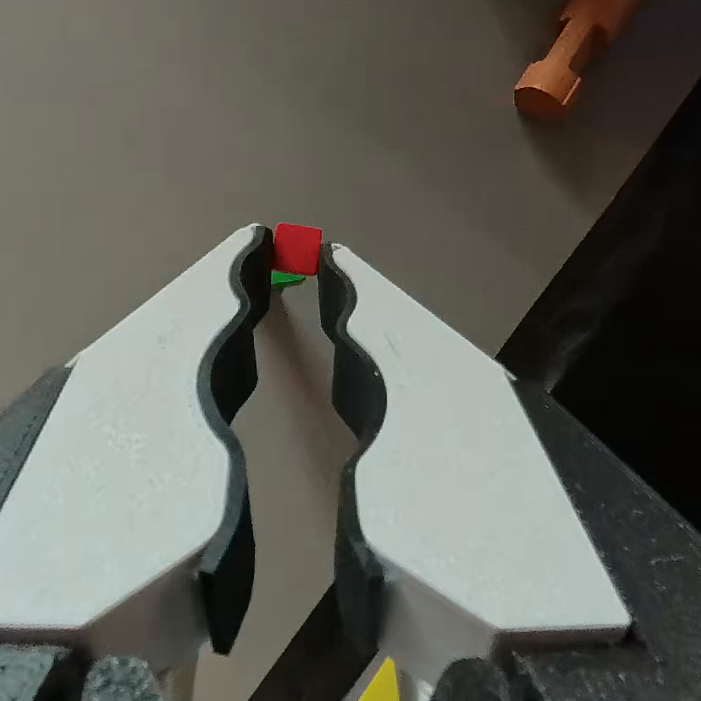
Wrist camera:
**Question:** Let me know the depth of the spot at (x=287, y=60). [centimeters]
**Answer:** The depth is 22.4 centimeters.

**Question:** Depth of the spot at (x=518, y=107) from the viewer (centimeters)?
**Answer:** Roughly 23.8 centimeters from the viewpoint.

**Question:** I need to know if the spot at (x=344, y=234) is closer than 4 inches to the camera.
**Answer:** Nope.

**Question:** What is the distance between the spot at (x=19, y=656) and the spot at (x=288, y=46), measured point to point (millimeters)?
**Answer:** The distance is about 210 millimeters.

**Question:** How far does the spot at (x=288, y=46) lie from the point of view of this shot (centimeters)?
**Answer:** 22.5 centimeters, roughly.

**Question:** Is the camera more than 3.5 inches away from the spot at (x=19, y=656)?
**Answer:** Nope.

